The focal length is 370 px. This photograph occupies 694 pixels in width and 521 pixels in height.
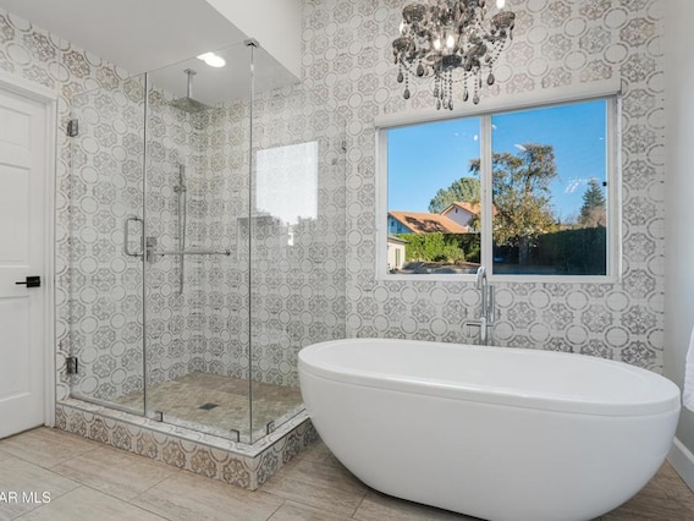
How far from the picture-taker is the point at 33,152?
95.4 inches

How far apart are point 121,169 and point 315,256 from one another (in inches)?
59.5

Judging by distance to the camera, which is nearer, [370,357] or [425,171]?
[370,357]

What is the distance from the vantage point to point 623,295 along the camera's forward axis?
85.3 inches

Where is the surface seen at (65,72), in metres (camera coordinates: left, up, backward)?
(1.90, 1.27, -2.53)

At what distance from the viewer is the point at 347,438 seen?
1.67 metres

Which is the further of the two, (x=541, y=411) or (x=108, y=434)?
(x=108, y=434)

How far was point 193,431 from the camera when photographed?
2.08m

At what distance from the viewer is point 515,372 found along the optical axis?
2092mm

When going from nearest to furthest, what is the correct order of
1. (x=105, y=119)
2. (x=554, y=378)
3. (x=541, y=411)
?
(x=541, y=411), (x=554, y=378), (x=105, y=119)

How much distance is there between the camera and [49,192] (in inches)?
97.9

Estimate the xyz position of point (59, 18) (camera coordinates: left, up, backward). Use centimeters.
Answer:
(177, 148, -230)

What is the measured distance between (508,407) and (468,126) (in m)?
2.01

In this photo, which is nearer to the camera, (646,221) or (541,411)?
(541,411)

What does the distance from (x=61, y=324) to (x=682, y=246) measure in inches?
149

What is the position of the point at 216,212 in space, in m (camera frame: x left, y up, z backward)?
(0.84, 0.31, -2.39)

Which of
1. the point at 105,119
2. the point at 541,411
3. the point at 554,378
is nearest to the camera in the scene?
the point at 541,411

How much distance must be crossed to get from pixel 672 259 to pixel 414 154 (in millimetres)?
1725

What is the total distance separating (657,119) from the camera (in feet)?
6.87

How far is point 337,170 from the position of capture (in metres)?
2.79

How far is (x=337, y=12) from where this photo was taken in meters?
2.95

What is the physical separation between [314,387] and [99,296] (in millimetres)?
1840

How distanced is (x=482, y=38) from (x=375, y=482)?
2.13 meters
